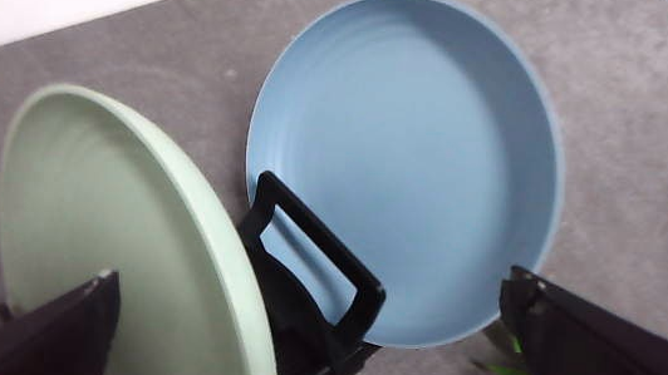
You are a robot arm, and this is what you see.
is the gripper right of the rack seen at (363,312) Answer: no
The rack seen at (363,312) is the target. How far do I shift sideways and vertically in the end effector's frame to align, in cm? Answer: Aligning the claw with the rack seen at (363,312) in gripper coordinates takes 2.7 cm to the right and 11.4 cm down.
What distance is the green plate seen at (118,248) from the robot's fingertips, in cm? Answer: The green plate seen at (118,248) is located 14.0 cm from the end effector's fingertips.
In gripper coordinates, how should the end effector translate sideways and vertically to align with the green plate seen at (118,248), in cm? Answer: Aligning the claw with the green plate seen at (118,248) in gripper coordinates takes 8.4 cm to the left and 4.5 cm down.
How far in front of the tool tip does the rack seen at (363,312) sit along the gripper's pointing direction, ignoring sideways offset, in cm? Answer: The approach-axis offset between the TCP and the rack seen at (363,312) is 15.6 cm.
